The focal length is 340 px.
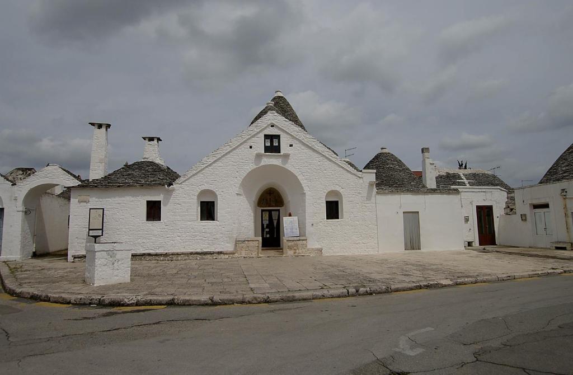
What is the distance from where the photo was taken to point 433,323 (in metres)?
5.29

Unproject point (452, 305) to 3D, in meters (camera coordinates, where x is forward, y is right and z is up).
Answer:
(6.50, 3.18, -2.25)

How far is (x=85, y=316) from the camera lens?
20.2 ft

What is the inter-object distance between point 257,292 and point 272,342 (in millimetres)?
2928

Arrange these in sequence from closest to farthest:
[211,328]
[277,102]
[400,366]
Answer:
[400,366] < [211,328] < [277,102]

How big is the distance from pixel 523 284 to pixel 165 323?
872cm

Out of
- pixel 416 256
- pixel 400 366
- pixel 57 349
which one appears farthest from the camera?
pixel 416 256

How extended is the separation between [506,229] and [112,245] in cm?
2209

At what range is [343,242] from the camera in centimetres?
1681

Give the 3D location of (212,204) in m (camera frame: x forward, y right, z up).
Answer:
(16.34, -3.56, -0.82)

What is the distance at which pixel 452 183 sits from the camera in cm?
2477

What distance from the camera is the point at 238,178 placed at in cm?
1639

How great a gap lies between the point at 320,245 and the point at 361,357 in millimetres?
12666

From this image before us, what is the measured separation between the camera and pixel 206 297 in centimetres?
700

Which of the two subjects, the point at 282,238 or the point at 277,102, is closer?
the point at 282,238

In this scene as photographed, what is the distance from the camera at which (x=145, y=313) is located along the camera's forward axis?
632cm

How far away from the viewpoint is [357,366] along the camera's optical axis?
3721 mm

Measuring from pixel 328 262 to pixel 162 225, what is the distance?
25.3ft

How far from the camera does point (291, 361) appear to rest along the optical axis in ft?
12.8

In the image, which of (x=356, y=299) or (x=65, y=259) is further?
(x=65, y=259)

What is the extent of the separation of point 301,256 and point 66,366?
12263 mm

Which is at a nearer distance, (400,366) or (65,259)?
(400,366)

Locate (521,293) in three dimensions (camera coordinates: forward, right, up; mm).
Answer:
(7555, 5208, -2340)
